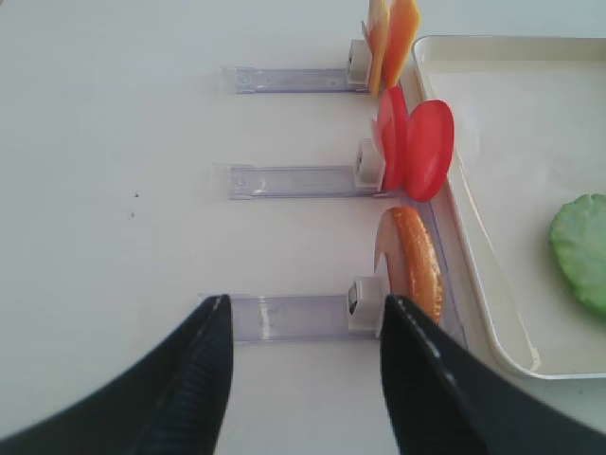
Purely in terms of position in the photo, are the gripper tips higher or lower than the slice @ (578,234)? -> lower
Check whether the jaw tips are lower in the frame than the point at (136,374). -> no
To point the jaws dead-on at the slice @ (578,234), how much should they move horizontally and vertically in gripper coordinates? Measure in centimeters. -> right: 20.8 cm, then down: 7.8 cm
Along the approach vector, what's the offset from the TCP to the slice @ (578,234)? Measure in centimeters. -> 21.7 cm
